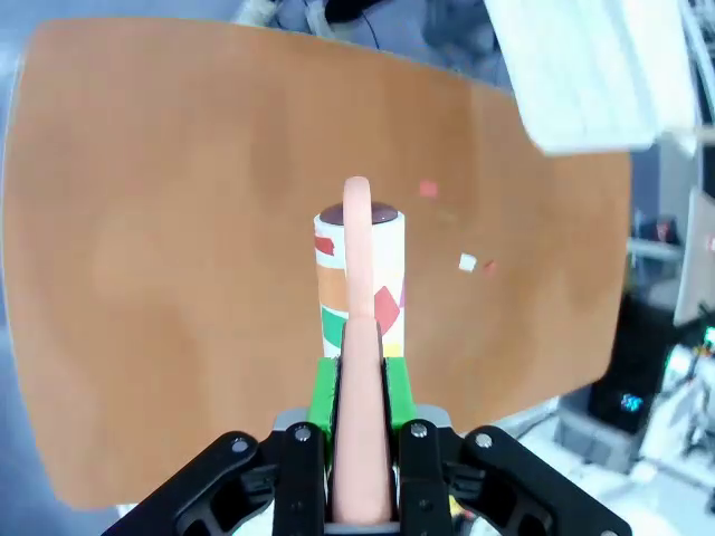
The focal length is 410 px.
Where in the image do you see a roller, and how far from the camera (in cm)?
[360,269], 14.8 cm

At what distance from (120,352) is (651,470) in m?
2.308

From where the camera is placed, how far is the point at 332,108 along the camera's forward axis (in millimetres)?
460

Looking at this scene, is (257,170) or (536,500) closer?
(536,500)

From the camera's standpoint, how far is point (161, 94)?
36.7 cm

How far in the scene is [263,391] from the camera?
1.568 ft

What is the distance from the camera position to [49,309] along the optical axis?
13.56 inches

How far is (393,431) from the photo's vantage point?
0.109 metres

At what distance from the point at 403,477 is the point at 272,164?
40.7 centimetres

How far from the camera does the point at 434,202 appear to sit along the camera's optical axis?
55.0cm

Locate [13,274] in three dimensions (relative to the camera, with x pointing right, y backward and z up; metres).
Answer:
(-0.364, -0.319, 0.000)

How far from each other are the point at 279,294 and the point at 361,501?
0.395 m

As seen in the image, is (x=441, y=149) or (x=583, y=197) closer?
(x=441, y=149)

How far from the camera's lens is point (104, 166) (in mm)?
353

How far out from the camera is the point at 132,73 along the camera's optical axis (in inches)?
13.64

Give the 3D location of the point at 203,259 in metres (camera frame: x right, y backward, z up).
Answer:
(-0.167, -0.422, 0.016)

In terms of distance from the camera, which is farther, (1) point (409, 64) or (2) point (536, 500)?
(1) point (409, 64)

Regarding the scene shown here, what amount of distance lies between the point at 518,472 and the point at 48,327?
0.455 meters
